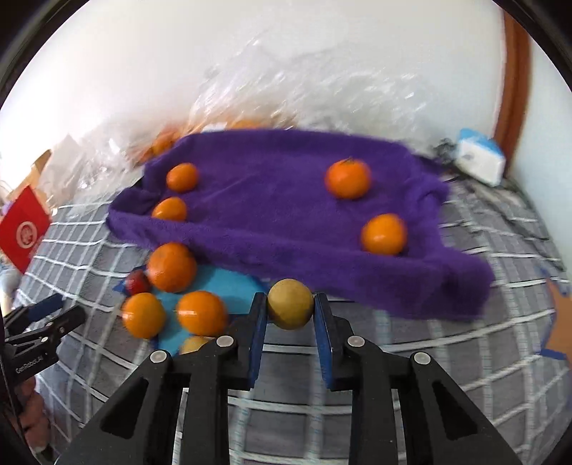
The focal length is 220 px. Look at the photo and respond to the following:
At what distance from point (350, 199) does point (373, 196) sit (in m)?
0.029

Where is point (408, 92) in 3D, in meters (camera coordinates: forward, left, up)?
(0.251, -0.188, 0.241)

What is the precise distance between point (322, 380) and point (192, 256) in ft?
0.421

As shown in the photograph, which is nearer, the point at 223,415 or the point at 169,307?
the point at 223,415

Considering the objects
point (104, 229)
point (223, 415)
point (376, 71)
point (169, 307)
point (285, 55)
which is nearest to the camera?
point (223, 415)

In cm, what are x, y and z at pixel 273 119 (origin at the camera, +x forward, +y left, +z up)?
(33.1, 2.8, 21.0)

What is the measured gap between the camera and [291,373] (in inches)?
4.58

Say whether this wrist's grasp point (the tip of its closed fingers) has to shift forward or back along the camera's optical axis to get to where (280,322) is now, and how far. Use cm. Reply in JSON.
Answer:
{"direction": "back", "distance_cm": 2.1}

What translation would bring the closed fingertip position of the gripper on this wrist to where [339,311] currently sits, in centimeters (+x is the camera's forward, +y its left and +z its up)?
(1.3, -3.2, -0.9)

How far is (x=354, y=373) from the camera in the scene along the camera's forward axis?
2.56 inches

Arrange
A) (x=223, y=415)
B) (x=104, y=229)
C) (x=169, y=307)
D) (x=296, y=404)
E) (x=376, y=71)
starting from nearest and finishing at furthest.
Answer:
(x=223, y=415) < (x=296, y=404) < (x=169, y=307) < (x=104, y=229) < (x=376, y=71)

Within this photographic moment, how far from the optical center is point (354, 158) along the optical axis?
26.4 cm

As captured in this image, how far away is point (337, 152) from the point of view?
268mm

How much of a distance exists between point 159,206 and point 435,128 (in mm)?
518

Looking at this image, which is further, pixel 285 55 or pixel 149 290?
pixel 285 55

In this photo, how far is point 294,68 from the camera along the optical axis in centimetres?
29.5

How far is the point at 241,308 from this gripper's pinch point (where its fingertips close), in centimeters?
4.1

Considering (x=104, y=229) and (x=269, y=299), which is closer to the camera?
(x=269, y=299)

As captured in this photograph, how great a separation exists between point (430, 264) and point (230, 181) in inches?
8.79

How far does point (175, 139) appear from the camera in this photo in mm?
360

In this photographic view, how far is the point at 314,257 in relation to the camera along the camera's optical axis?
134mm

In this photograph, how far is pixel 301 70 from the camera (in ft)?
0.972

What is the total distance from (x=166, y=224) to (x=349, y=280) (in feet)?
0.479

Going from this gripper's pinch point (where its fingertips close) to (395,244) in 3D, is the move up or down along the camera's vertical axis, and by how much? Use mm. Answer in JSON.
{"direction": "up", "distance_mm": 36}

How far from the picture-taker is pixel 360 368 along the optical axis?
6.3 centimetres

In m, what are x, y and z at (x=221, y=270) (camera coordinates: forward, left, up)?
(0.169, 0.055, -0.022)

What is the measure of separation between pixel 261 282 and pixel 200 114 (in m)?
0.354
